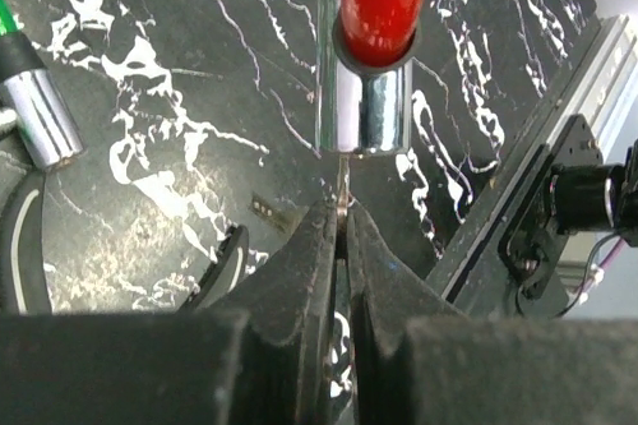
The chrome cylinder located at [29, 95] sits 0.227 metres from the camera.
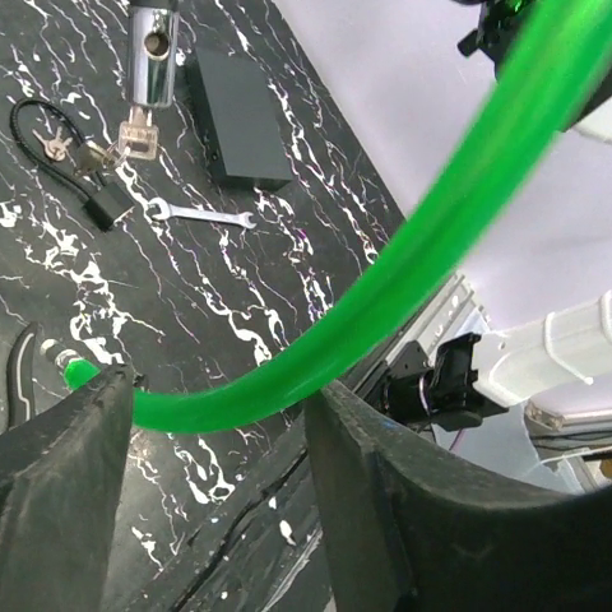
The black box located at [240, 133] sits 0.626 metres from the camera.
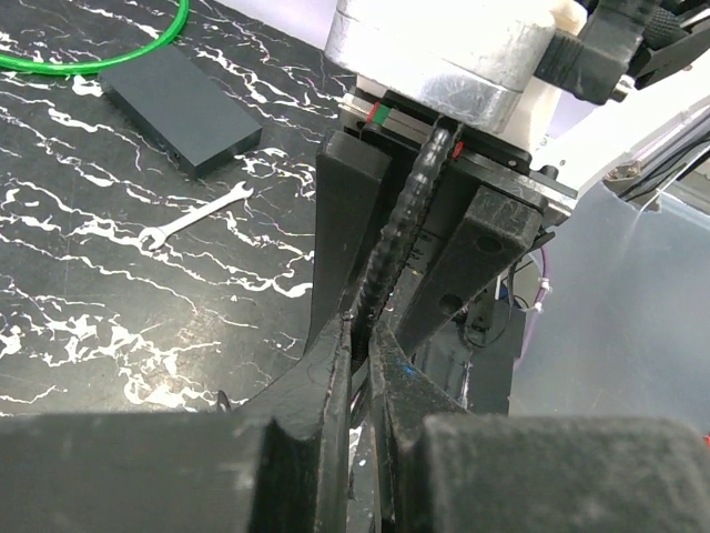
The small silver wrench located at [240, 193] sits 0.543 metres from the camera.
